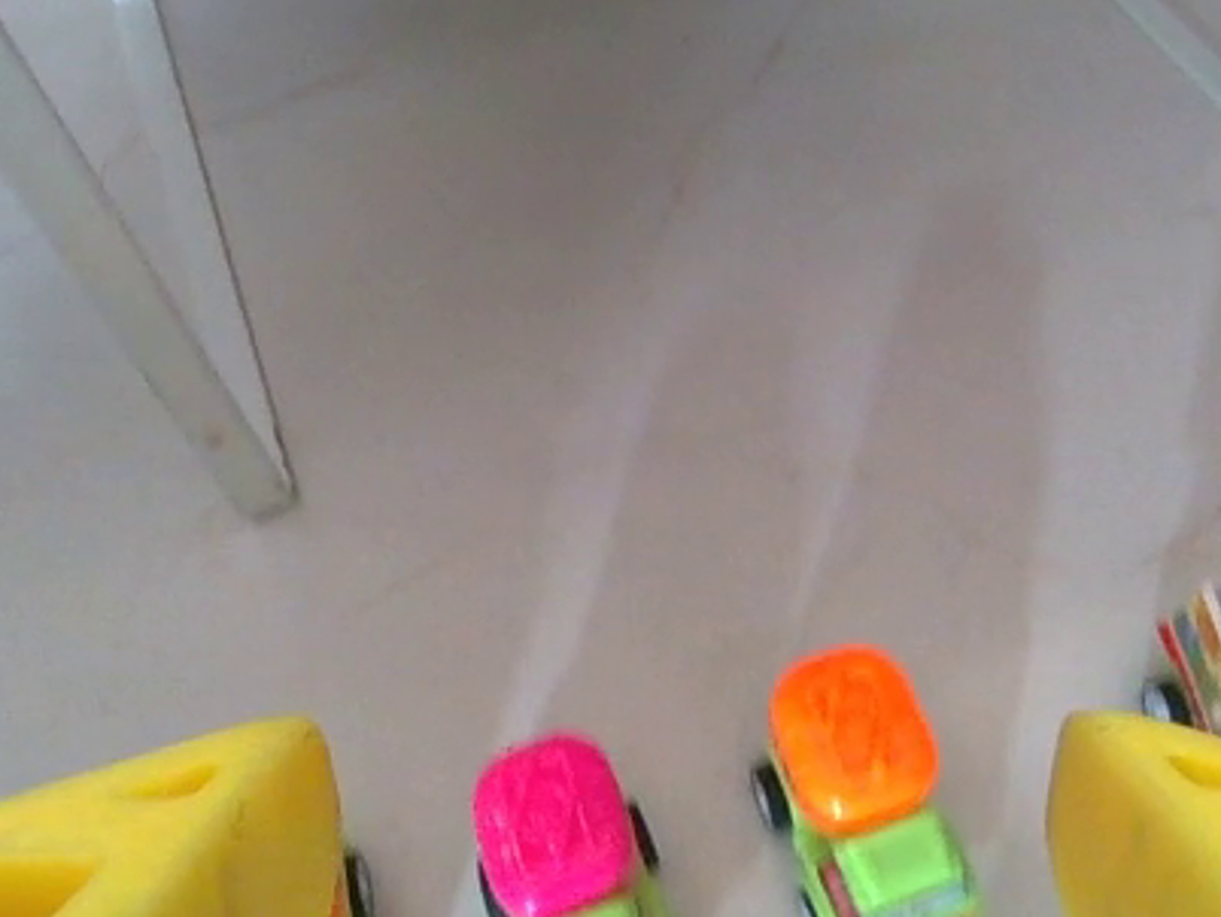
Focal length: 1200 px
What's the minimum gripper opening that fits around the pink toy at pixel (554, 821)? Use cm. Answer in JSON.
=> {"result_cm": 2.5}
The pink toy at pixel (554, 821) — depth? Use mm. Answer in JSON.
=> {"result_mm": 199}
